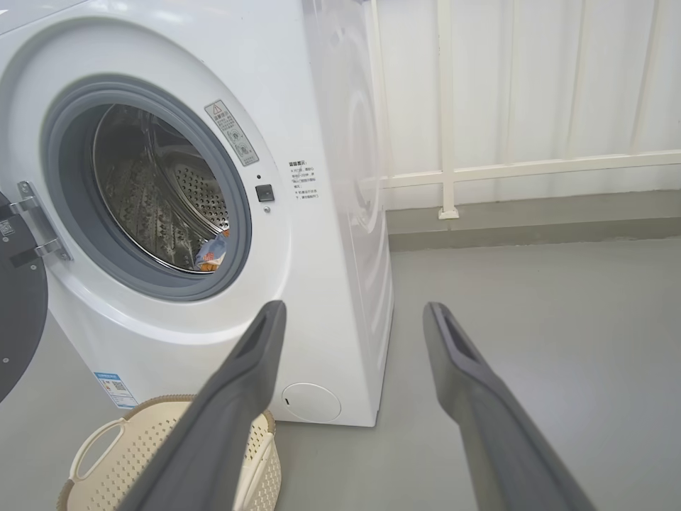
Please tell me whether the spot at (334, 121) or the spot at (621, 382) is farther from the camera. the spot at (621, 382)
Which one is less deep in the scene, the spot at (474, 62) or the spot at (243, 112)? the spot at (243, 112)
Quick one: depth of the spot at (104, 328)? about 64.0cm
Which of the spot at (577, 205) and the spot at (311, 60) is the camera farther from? the spot at (577, 205)
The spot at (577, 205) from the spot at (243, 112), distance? about 129.9cm
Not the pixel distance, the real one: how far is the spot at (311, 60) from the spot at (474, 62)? about 102.5cm
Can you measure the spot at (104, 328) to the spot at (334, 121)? about 56.4cm
